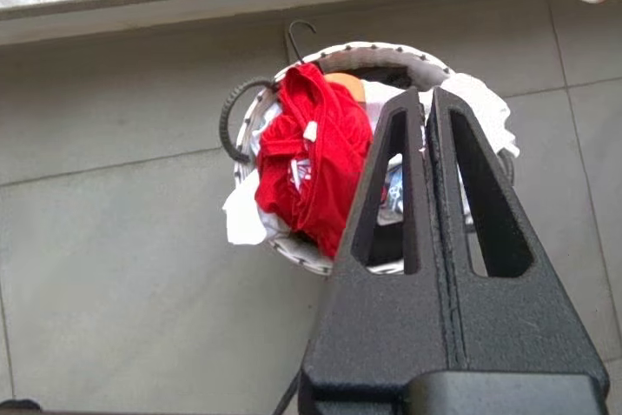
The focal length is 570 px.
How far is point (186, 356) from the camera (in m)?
1.123
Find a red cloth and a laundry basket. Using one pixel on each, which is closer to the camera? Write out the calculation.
Red cloth: at (317, 100), depth: about 82.6 cm
Laundry basket: at (360, 56), depth: about 91.9 cm
Comparison: 82.6 < 91.9
Closer to the camera: red cloth
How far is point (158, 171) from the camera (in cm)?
116.3
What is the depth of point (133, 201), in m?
1.147
